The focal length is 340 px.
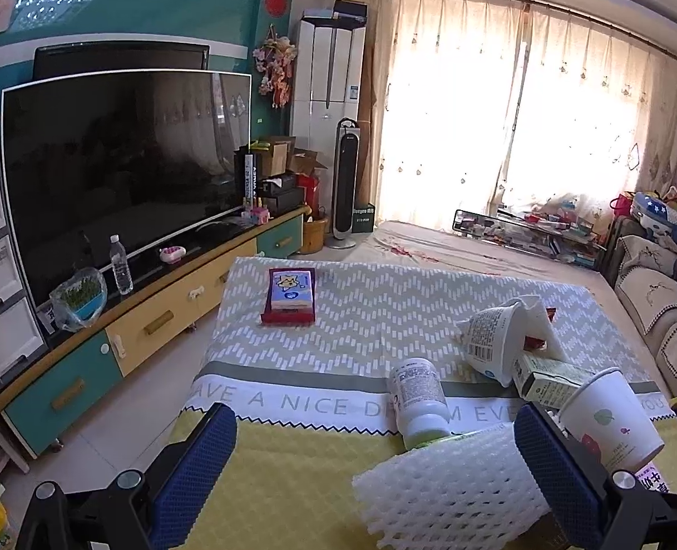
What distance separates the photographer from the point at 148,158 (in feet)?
4.664

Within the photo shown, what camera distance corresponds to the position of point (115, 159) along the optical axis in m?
1.250

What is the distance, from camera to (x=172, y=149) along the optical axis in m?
1.548

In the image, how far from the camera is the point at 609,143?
208.5 centimetres

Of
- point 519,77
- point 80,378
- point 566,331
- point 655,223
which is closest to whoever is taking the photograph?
point 566,331

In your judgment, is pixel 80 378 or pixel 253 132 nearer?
pixel 80 378

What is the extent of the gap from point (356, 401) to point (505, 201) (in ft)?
9.402

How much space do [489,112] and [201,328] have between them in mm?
2692

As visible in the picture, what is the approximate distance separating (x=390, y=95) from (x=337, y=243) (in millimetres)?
1431

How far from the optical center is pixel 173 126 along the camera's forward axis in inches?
59.01

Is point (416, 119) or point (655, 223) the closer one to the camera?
point (655, 223)

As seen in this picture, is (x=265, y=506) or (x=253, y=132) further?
(x=253, y=132)

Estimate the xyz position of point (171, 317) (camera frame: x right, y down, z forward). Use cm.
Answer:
(-79.2, 17.8, 147.2)

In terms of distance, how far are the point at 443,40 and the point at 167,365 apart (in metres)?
3.096

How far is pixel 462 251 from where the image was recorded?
7.527ft

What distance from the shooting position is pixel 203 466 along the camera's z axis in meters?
0.082

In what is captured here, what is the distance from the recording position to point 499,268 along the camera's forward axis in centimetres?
204.3

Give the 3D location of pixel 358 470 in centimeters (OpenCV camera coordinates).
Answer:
(1.5, 17.1, 26.7)

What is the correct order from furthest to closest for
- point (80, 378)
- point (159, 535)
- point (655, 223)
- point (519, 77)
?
point (519, 77) > point (655, 223) > point (80, 378) > point (159, 535)

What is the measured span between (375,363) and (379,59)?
3023mm

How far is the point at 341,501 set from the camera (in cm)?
23.7

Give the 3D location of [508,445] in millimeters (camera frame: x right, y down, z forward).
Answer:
(115, 114, 191)

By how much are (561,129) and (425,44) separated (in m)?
1.350
